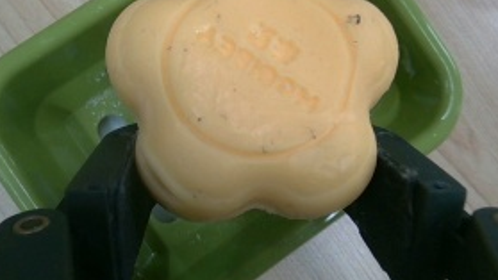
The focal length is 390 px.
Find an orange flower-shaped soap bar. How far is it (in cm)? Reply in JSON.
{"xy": [250, 56], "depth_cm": 6.4}
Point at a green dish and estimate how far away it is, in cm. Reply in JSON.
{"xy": [43, 97], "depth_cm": 11.8}
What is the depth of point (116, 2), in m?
0.107
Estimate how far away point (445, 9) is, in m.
0.153
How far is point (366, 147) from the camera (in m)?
0.067
